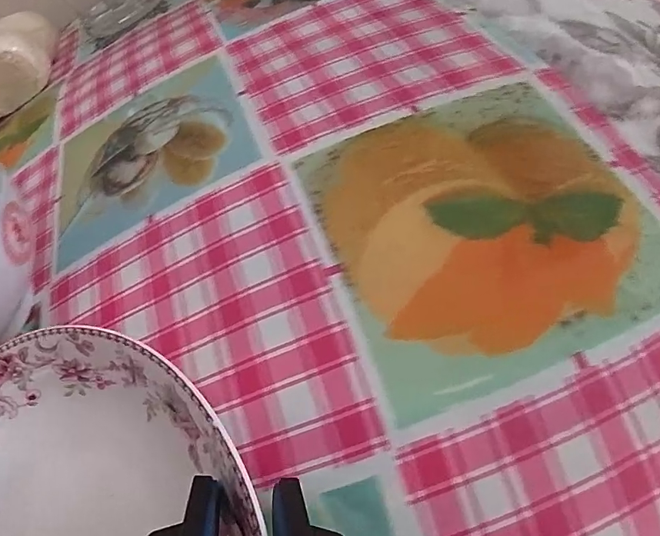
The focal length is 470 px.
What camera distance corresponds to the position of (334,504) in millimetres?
116

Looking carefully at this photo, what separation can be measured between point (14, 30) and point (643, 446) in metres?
0.482

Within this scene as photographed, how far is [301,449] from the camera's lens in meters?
0.127

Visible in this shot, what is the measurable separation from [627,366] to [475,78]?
13.5cm

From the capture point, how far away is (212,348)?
0.153m

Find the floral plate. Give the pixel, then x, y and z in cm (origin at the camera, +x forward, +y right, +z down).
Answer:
(65,465), at (13.2, -8.9, 6.5)

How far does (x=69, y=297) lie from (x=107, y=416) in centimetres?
7.7

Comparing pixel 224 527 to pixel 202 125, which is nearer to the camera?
pixel 224 527

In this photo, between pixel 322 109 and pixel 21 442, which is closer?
pixel 21 442

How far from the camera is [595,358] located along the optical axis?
0.120 m

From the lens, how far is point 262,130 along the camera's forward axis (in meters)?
0.207

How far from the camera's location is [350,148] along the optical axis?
0.186m

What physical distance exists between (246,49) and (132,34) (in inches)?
6.06

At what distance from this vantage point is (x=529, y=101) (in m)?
0.180

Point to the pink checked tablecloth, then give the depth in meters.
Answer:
[501, 286], 0.140 meters

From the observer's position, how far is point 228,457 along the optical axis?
0.328 feet

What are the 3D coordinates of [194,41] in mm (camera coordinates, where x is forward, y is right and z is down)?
(278, -80, -153)

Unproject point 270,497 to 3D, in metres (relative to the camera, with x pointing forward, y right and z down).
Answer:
(0.121, -0.015, 0.064)

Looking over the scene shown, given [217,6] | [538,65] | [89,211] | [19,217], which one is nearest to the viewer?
[19,217]
